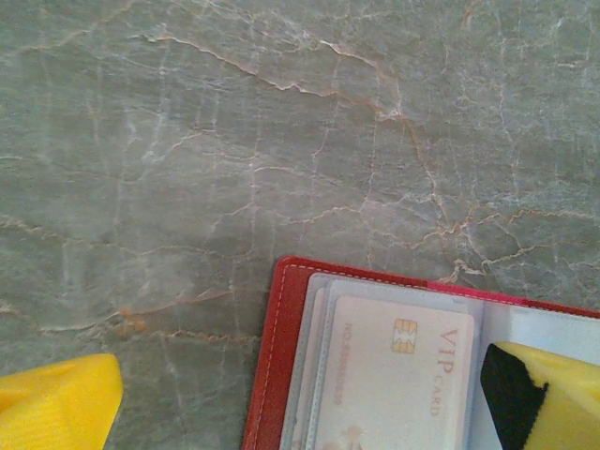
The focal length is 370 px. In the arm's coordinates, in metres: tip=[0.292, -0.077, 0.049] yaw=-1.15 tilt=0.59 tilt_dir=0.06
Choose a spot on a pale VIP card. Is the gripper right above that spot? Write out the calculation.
Pale VIP card: pixel (394, 375)
Spot straight below the gripper: (276, 333)
Gap right in the image ≈ 0.041 m
Gap up in the image ≈ -0.015 m
Image right, in the arm's axes = (cos(yaw), sin(yaw)) = (cos(-1.15), sin(-1.15)) = (0.408, -0.913)
Image up, in the arm's axes = (-sin(yaw), cos(yaw)) = (0.913, 0.408)
Move = gap right · image right + gap up · image up = 0.041 · (0.408, -0.913) + (-0.015) · (0.913, 0.408) = (0.003, -0.044) m
New position = tip + move = (0.292, -0.077) + (0.003, -0.044) = (0.295, -0.121) m
Length of the move = √(0.003² + (-0.044)²) = 0.044 m
Lined up (within 0.02 m)? 0.044 ≥ 0.02, so no
